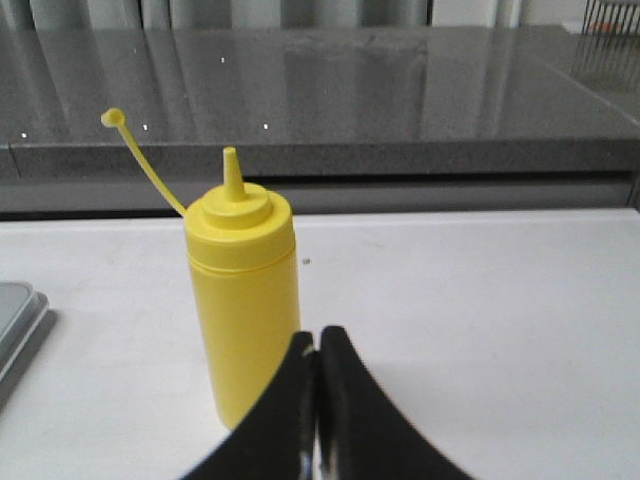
[INFO] depth difference (the surface at column 196, row 443 farther than the surface at column 379, row 401) (millimetres): 261
[INFO] the surface at column 138, row 359 distance from lens (millimetres): 410
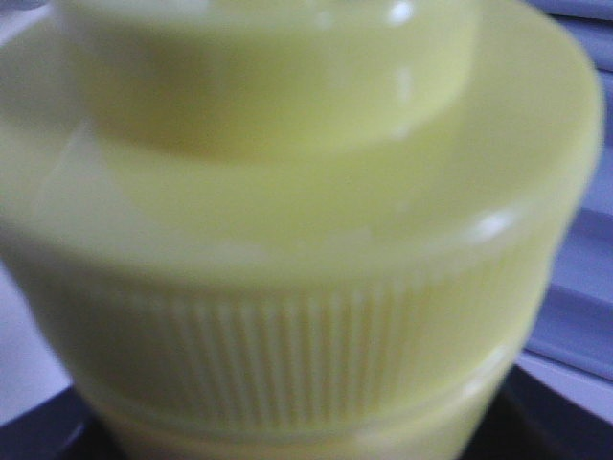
[INFO] depth difference (the surface at column 270, row 103 farther than the surface at column 70, row 342) (millimetres): 48
[INFO] the surface at column 60, row 345 distance from lens (millimetres): 82
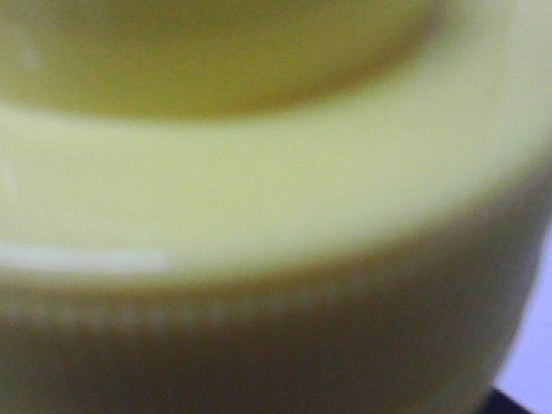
[INFO] depth difference (the surface at column 104, row 42 farther than the surface at column 42, row 328) (millimetres): 29
[INFO] the surface at column 444, row 391 distance from lens (millimetres): 95
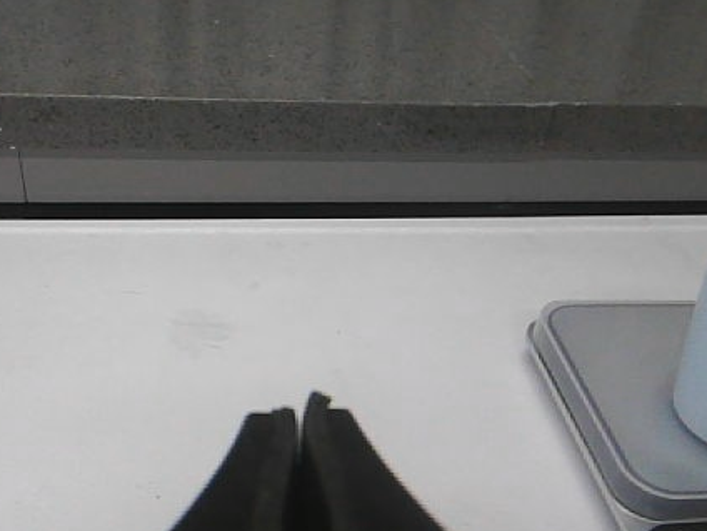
[INFO] depth difference (the surface at column 564, row 239 farther than the surface at column 192, row 498) (millimetres): 235
[INFO] the surface at column 165, row 359 distance from lens (millimetres): 456
